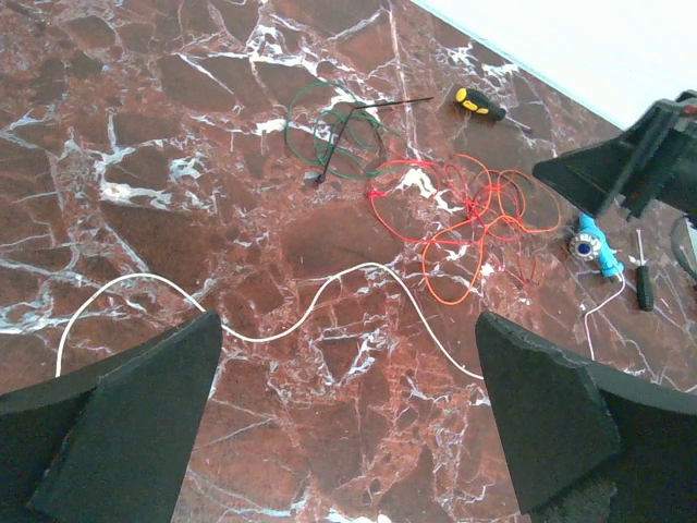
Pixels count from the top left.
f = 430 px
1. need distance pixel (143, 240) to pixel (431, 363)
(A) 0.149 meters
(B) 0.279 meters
(B)
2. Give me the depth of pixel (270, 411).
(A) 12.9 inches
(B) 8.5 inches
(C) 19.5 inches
(A)
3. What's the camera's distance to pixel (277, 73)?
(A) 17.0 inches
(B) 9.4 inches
(A)
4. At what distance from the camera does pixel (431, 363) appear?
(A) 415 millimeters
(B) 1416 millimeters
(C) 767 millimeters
(A)
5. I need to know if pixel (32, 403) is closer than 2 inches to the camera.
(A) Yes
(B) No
(B)
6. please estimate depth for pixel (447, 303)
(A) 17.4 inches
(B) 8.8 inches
(A)
